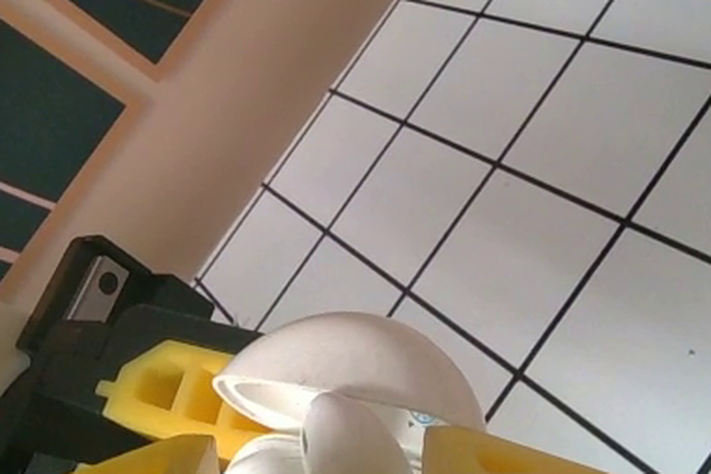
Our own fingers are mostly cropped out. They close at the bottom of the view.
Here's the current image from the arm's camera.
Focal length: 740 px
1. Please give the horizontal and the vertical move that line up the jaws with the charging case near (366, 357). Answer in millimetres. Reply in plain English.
Shift it 7mm right and 4mm up.
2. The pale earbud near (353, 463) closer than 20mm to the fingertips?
Yes.
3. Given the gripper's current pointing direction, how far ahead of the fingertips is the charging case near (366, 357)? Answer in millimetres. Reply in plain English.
Around 17mm forward.
